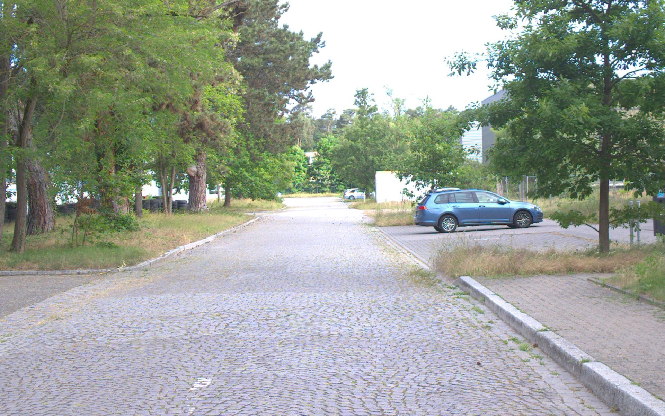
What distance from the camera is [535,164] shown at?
20443mm

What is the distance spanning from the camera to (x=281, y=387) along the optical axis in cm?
929

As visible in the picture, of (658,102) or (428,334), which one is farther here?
(658,102)

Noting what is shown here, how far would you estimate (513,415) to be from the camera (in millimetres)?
8381

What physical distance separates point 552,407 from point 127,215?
2775 cm

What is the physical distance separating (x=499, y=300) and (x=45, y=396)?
25.1 ft

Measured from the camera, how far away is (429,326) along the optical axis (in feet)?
43.9

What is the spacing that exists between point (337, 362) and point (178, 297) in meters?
6.84

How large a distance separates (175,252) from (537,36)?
44.0 feet

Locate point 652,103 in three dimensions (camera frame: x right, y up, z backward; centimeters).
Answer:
(521, 162, -1919)

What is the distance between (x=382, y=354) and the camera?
11154 mm

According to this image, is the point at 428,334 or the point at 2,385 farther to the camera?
the point at 428,334

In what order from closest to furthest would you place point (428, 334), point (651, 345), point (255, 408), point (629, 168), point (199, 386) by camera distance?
point (255, 408), point (199, 386), point (651, 345), point (428, 334), point (629, 168)

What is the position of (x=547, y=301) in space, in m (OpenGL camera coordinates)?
(2.75, -1.22, -15.04)

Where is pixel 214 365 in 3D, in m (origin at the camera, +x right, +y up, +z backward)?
(-1.02, -1.41, -10.44)

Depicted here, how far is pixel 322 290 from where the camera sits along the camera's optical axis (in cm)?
1796

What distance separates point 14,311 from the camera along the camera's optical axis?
16434 mm

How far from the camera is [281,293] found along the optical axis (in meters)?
17.5

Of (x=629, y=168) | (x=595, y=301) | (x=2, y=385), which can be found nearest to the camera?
(x=2, y=385)

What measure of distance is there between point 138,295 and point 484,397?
32.7 feet

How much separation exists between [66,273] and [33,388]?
1412 cm

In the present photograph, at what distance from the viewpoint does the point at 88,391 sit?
9367 millimetres

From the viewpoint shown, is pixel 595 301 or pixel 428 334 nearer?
pixel 428 334
